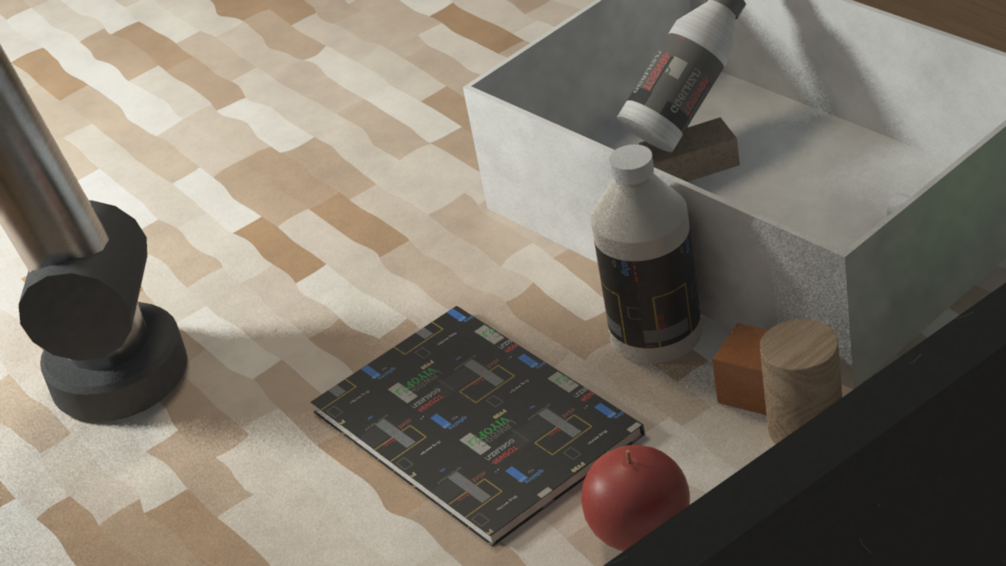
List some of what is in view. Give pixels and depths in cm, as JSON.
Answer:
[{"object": "book", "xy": [476, 423], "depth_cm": 143.6}, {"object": "bottle", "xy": [646, 262], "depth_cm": 141.4}]

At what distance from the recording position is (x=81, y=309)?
1460 millimetres

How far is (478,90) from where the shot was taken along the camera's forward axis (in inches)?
62.03

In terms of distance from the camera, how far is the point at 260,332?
62.04 inches

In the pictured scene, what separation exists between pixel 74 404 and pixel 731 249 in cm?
50.6

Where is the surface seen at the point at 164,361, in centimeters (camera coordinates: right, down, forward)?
(-25.6, 5.9, 151.5)

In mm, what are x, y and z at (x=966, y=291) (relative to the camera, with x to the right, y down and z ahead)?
(341, 7, 1479)

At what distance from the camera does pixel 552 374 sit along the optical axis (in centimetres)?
146.4

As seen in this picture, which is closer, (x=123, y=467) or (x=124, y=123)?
(x=123, y=467)

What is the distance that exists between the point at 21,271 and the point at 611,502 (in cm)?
64.2

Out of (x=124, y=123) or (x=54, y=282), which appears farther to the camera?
(x=124, y=123)

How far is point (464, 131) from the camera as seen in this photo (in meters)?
1.751

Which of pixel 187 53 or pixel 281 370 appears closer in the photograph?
pixel 281 370

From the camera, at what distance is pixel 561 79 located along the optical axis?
165.5cm

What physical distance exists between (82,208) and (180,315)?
18.3 cm

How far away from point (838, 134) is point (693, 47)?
0.155 metres

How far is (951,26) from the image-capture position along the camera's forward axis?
307.3cm

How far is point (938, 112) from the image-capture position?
158.2cm
